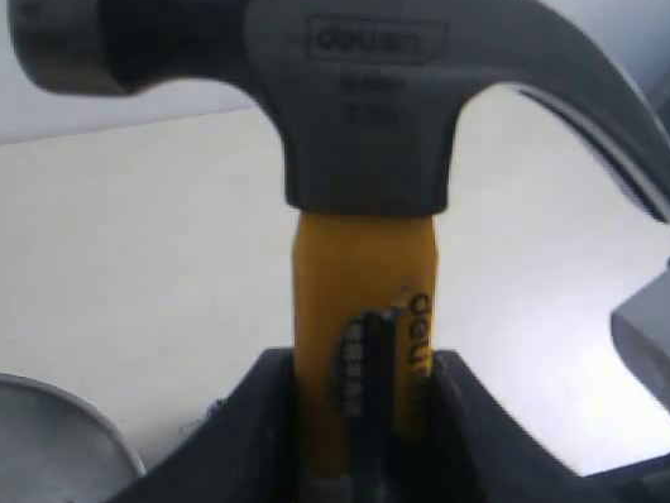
**How far back from the lens is point x=494, y=154? Use inches.**
About 28 inches

**Would you say point x=231, y=498 lies more than 4 inches from where the camera is? Answer yes or no.**
No

**Point x=510, y=439 and point x=75, y=281: which one is nearer to the camera?**
Point x=510, y=439

**Any idea how far point x=510, y=439 is from point x=622, y=123? Use inches.**
About 2 inches

